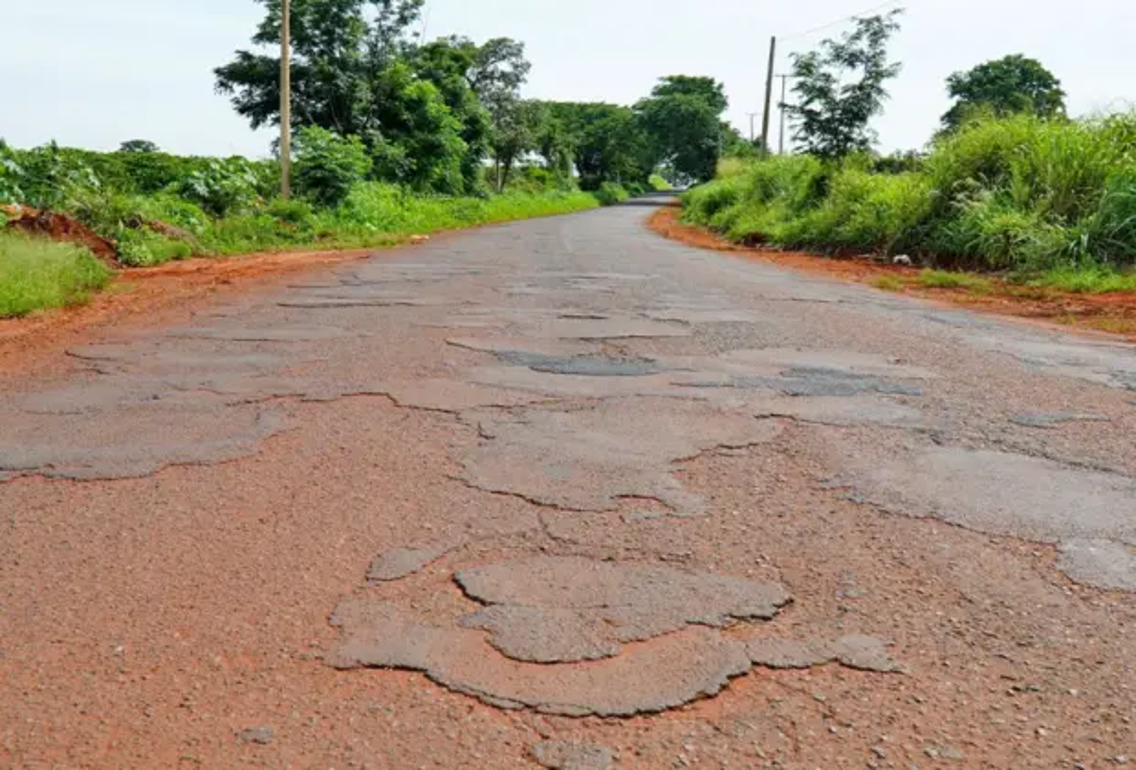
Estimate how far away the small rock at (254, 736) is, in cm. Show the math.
Edge pixels: (237, 735), (274, 735)
Physical size ≈ 7.7 cm
Apparent size = 274 - 237 = 37 px
Focal length ≈ 940 px
Depth = focal length × physical size / apparent size = 940 × 7.7 / 37 = 195.6 cm
